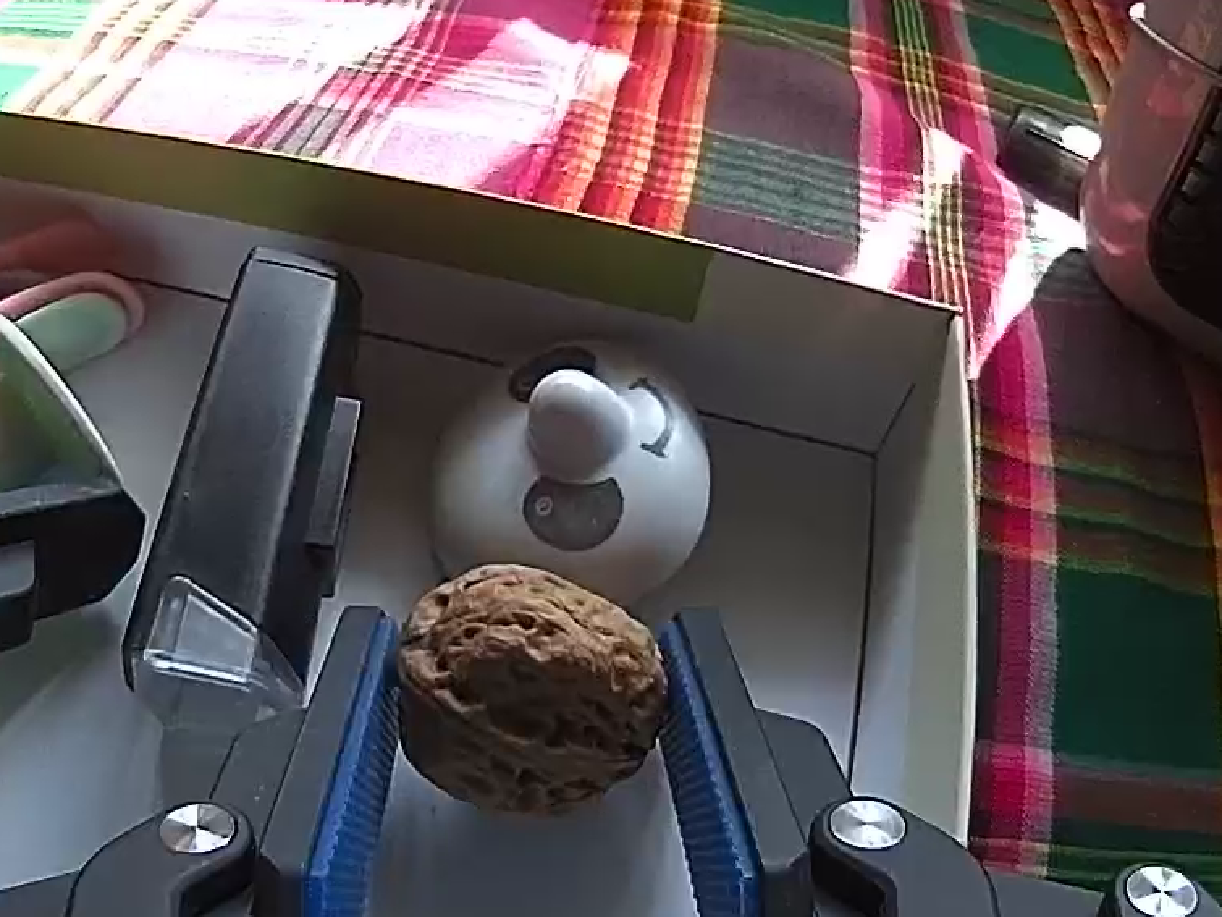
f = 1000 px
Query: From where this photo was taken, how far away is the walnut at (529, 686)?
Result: about 10 cm
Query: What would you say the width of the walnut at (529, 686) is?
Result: about 3 cm
